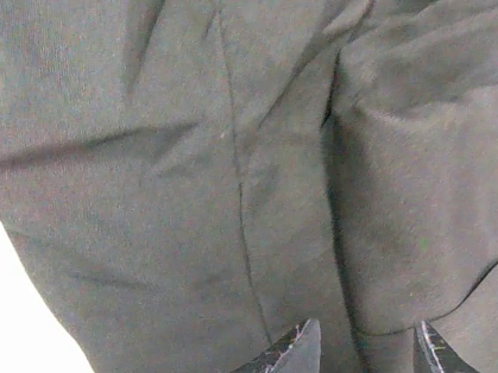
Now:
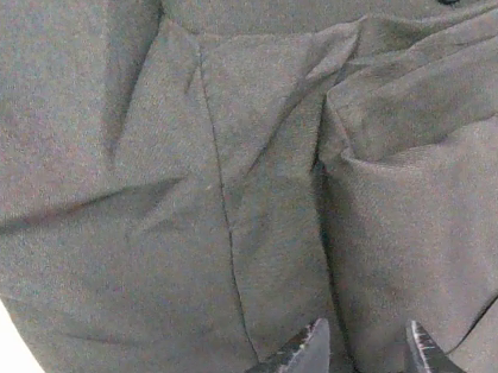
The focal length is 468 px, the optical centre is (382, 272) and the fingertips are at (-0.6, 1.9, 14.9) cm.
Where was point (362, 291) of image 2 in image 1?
[367, 246]
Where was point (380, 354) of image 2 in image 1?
[383, 313]
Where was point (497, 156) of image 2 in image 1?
out of view
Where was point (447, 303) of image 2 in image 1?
[448, 264]
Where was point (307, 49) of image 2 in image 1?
[325, 1]
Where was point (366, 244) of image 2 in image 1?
[374, 196]
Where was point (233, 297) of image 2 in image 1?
[240, 248]
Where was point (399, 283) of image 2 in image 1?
[404, 240]
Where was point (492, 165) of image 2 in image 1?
[496, 133]
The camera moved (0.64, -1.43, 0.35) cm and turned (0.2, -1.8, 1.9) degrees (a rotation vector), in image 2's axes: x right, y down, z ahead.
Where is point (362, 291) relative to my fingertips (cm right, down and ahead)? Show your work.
In image 1: (367, 246)
Lens distortion: small
With the camera's turn undone = (367, 246) rotated by (-0.2, 1.8, -1.9) degrees = (381, 248)
Parallax in y = 248 - 291 = -43 px
Pixels from centre = 248 - 272 = -24 px
Depth = (focal length * move down - pixels from centre * move ahead) / parallax = (468 * (-1.43) - (-24) * 0.35) / (-43) = (-669.24 - (-8.4)) / (-43) = -660.84 / (-43) = 15.4 cm
Right of the camera = (x - centre x) * depth / focal length = (362 - 382) * 15.4 / 468 = -0.7 cm
Down from the camera = (y - centre y) * depth / focal length = (291 - 272) * 15.4 / 468 = 0.6 cm
Offset = (right, down, depth) - fingertips = (-0.7, 0.6, 15.4) - (-0.6, 1.9, 14.9) = (-0.1, -1.3, 0.5) cm
If I closed now, would that point be between the fingertips? maybe
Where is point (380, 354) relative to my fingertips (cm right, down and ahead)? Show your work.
In image 1: (383, 313)
Lens distortion: small
With the camera's turn undone = (383, 313) rotated by (-0.2, 1.8, -1.9) degrees = (399, 314)
Parallax in y = 314 - 354 = -40 px
Pixels from centre = 314 - 272 = 42 px
Depth = (focal length * move down - pixels from centre * move ahead) / parallax = (468 * (-1.43) - 42 * 0.35) / (-40) = (-669.24 - 14.7) / (-40) = -683.94 / (-40) = 17.1 cm
Right of the camera = (x - centre x) * depth / focal length = (380 - 382) * 17.1 / 468 = -0.1 cm
Down from the camera = (y - centre y) * depth / focal length = (354 - 272) * 17.1 / 468 = 3.0 cm
Offset = (right, down, depth) - fingertips = (-0.1, 3.0, 17.1) - (-0.6, 1.9, 14.9) = (0.5, 1.1, 2.2) cm
If I closed now, would that point be between the fingertips? no
